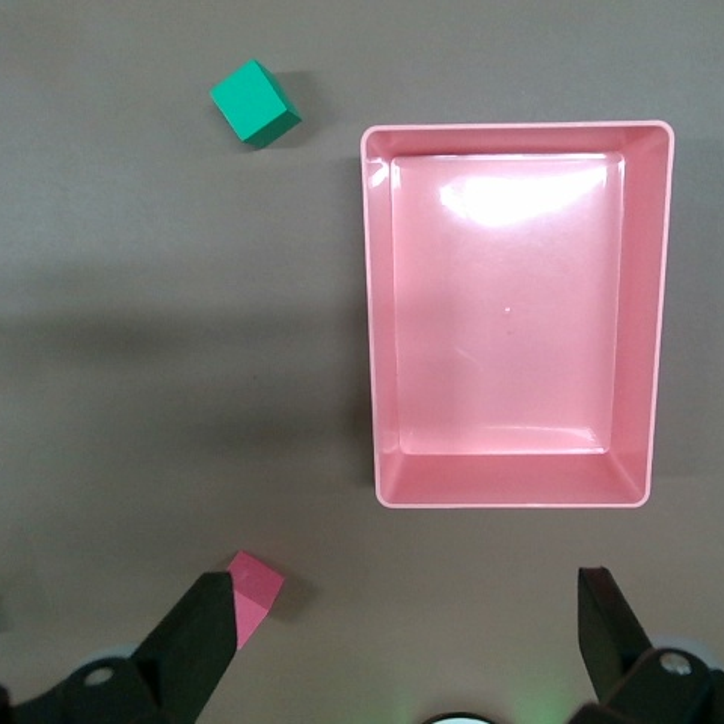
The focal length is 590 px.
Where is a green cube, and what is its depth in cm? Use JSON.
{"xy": [249, 97], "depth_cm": 49.1}
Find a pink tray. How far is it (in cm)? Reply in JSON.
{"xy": [518, 237], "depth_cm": 55.9}
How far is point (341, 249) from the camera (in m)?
0.57
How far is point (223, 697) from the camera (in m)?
0.70
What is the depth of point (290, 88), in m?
0.54
